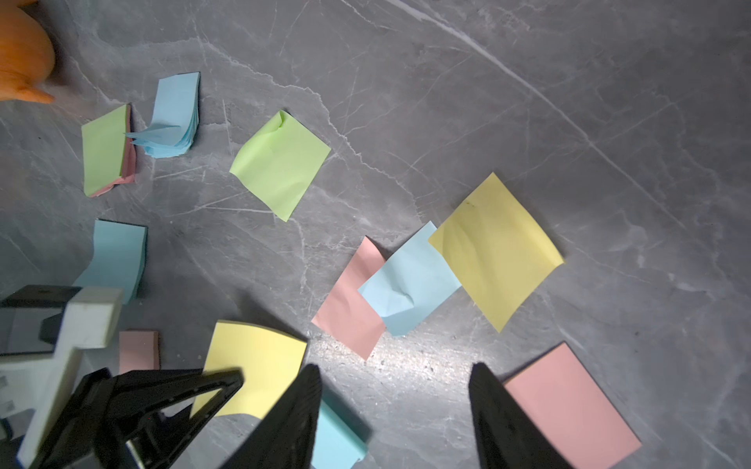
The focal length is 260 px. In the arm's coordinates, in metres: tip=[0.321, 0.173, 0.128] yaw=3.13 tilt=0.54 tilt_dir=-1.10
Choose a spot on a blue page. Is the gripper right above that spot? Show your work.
Blue page: at (413, 284)
Going straight down, the gripper lands at: (427, 300)
Offset right in the image ≈ -0.010 m
Offset up in the image ≈ 0.011 m
Image right, in the arm's axes = (cos(yaw), sin(yaw)) = (cos(3.13), sin(3.13)) = (-1.000, 0.012)
Image up, in the arm's axes = (-sin(yaw), cos(yaw)) = (-0.012, -1.000)
Move = offset right · image right + offset up · image up = -0.010 · (-1.000, 0.012) + 0.011 · (-0.012, -1.000) = (0.010, -0.011) m
Target = tip + move = (0.321, 0.173) + (0.010, -0.011) = (0.331, 0.162) m
Distance to move = √(0.010² + (-0.011)²) = 0.015 m
Lined up (within 0.02 m)? 0.015 < 0.02, so yes
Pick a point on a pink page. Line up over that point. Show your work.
Pink page: at (554, 389)
Going straight down, the gripper lands at: (427, 300)
Offset right in the image ≈ 0.090 m
Offset up in the image ≈ -0.054 m
Image right, in the arm's axes = (cos(yaw), sin(yaw)) = (cos(3.13), sin(3.13)) = (-1.000, 0.012)
Image up, in the arm's axes = (-sin(yaw), cos(yaw)) = (-0.012, -1.000)
Move = offset right · image right + offset up · image up = 0.090 · (-1.000, 0.012) + (-0.054) · (-0.012, -1.000) = (-0.089, 0.055) m
Target = tip + move = (0.321, 0.173) + (-0.089, 0.055) = (0.232, 0.228) m
Distance to move = √((-0.089)² + 0.055²) = 0.105 m
Lined up to begin with (within 0.02 m)? 0.105 ≥ 0.02, so no
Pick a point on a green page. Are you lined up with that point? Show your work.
Green page: at (277, 163)
Going straight down, the gripper lands at: (427, 300)
Offset right in the image ≈ -0.135 m
Offset up in the image ≈ 0.105 m
Image right, in the arm's axes = (cos(yaw), sin(yaw)) = (cos(3.13), sin(3.13)) = (-1.000, 0.012)
Image up, in the arm's axes = (-sin(yaw), cos(yaw)) = (-0.012, -1.000)
Move = offset right · image right + offset up · image up = -0.135 · (-1.000, 0.012) + 0.105 · (-0.012, -1.000) = (0.134, -0.107) m
Target = tip + move = (0.321, 0.173) + (0.134, -0.107) = (0.455, 0.066) m
Distance to move = √(0.134² + (-0.107)²) = 0.171 m
Lined up (within 0.02 m)? 0.171 ≥ 0.02, so no
